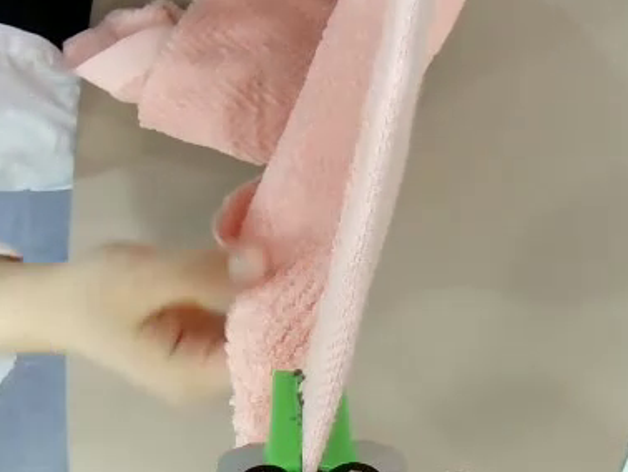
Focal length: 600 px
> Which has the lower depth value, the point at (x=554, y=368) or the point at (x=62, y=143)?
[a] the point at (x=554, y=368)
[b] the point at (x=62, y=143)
a
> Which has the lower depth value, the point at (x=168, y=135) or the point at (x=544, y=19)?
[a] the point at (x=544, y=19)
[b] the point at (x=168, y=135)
a
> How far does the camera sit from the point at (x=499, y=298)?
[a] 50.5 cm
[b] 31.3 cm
a
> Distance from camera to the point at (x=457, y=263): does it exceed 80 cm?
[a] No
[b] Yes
a
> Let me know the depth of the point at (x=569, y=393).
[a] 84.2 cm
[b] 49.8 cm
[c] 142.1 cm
b
